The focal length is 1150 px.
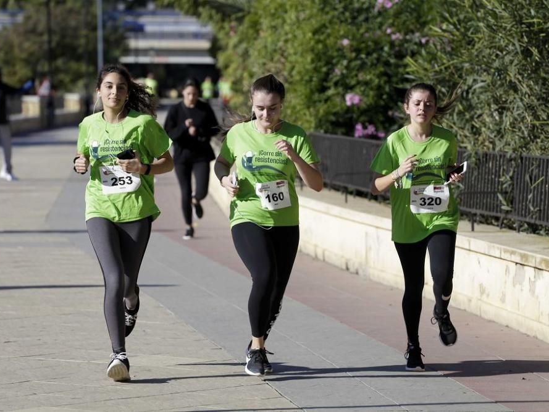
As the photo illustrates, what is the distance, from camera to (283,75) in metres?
16.6

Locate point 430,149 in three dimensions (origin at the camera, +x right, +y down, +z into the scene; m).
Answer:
(0.90, -0.32, 6.64)

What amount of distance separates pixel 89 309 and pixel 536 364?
3.42 meters

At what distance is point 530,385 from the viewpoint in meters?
6.41

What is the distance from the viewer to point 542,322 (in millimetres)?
7679

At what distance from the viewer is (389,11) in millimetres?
14850

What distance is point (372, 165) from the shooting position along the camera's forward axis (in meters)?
6.70

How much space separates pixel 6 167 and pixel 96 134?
1409cm

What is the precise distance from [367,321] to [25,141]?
28.1m

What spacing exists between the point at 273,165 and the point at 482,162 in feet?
12.8

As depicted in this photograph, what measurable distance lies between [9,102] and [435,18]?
33.4 metres

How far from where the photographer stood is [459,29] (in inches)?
448

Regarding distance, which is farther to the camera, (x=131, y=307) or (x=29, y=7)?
(x=29, y=7)

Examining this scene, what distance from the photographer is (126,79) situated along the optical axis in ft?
21.8

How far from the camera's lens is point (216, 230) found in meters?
14.0

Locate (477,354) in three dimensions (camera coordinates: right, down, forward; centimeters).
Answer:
(128, 94, 727)

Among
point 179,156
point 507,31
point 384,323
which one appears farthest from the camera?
point 179,156

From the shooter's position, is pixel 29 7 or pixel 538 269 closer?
pixel 538 269

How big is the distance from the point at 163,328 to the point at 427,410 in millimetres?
2660

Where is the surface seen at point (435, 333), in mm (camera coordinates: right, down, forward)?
(1116, 888, 8012)

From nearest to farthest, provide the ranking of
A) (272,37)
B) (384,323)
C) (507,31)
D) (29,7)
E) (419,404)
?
(419,404) < (384,323) < (507,31) < (272,37) < (29,7)

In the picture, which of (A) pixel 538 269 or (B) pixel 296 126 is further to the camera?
(A) pixel 538 269

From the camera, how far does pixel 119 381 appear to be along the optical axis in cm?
631
